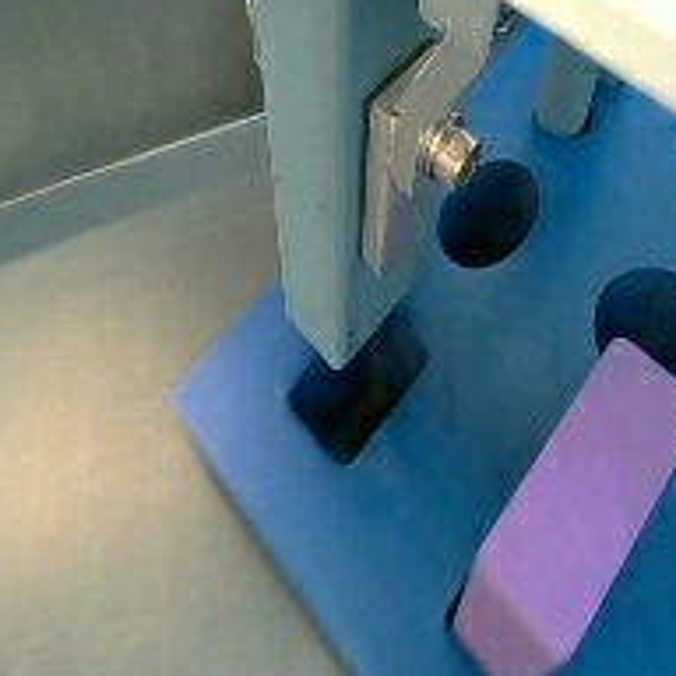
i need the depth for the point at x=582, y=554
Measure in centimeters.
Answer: approx. 10.5 cm
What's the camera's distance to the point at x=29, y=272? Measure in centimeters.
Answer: approx. 27.4 cm
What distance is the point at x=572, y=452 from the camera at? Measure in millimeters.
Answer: approx. 113 mm
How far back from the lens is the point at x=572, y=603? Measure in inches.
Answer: approx. 4.0 in
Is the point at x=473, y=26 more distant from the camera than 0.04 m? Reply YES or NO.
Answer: YES
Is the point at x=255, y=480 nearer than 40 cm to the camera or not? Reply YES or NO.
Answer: YES
